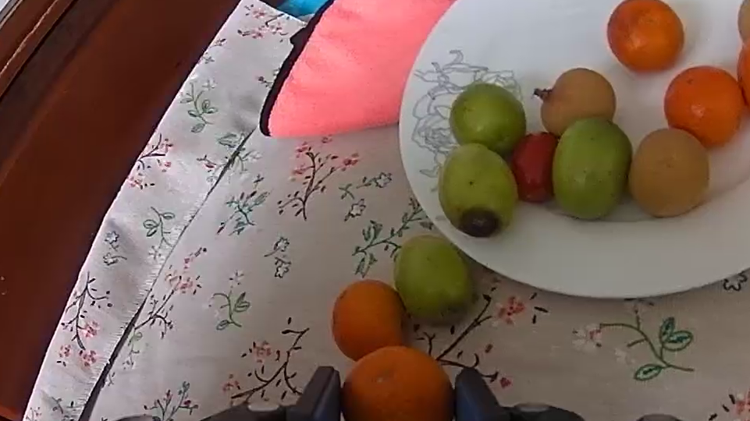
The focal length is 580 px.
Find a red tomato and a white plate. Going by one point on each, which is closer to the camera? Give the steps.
Red tomato: pixel (534, 155), depth: about 20.6 cm
White plate: pixel (534, 18), depth: about 26.0 cm
Depths: 20.6 < 26.0
Answer: red tomato
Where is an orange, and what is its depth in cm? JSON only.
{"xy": [395, 394], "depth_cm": 12.9}
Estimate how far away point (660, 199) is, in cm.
17.4
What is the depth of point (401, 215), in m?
0.260
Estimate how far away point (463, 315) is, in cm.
21.4
